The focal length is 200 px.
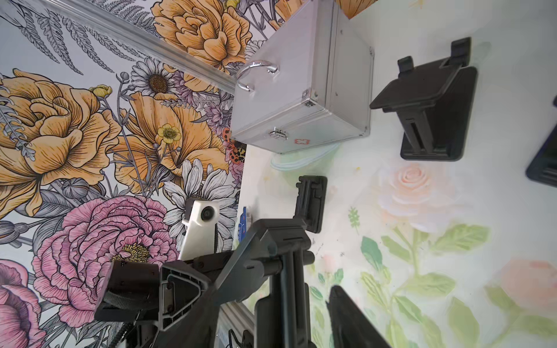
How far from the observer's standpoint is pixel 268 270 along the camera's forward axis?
15.3 cm

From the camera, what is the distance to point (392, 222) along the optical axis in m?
0.305

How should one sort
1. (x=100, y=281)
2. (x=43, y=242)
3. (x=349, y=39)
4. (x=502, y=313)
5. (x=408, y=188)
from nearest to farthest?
(x=502, y=313) < (x=408, y=188) < (x=349, y=39) < (x=43, y=242) < (x=100, y=281)

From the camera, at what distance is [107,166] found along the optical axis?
535 mm

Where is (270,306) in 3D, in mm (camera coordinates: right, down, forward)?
(-3, 92, 154)

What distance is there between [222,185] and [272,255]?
0.615 meters

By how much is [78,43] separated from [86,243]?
47.9cm

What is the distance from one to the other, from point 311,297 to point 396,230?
21.8 centimetres

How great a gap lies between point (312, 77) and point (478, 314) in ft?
1.086

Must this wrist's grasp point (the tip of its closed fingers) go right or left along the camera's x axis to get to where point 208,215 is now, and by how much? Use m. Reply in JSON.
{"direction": "left", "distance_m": 0.092}

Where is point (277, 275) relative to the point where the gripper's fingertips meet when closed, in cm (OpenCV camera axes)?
(0.2, 2.0, 6.3)

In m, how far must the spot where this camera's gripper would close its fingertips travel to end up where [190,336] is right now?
0.043

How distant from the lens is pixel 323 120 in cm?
30.9

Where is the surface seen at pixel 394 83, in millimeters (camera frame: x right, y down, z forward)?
(151, -114, 243)

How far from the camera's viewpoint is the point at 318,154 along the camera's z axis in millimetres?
441

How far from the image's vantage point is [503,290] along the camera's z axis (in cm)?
21.1

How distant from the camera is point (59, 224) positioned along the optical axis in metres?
0.484

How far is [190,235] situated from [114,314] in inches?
5.04

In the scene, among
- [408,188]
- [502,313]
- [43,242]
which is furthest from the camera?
[43,242]

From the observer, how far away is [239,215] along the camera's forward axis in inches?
27.51

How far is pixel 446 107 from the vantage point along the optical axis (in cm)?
26.5

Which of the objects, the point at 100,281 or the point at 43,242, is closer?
the point at 43,242

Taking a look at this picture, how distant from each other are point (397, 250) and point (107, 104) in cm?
74.1

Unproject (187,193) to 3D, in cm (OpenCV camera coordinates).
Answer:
(-29.1, 3.8, 66.3)

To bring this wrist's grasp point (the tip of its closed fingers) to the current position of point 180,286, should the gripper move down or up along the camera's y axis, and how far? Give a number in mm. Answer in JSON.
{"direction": "down", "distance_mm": 55}

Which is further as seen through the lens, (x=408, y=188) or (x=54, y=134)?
(x=54, y=134)
